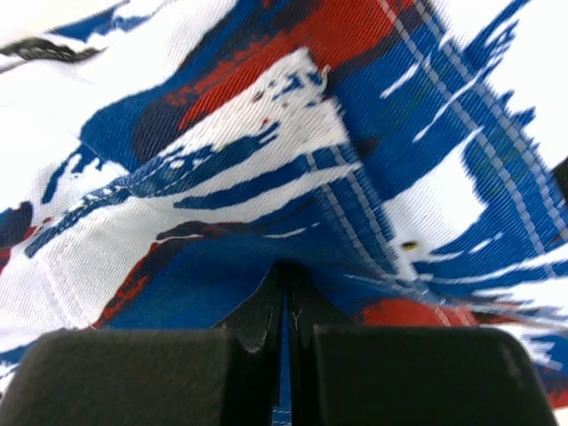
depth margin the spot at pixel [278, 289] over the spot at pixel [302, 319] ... 2.5cm.
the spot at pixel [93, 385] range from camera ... 3.5cm.
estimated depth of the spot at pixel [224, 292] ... 15.4cm.
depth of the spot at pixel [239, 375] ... 4.4cm.
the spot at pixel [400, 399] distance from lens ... 3.4cm.
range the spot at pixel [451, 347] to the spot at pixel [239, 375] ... 2.4cm.
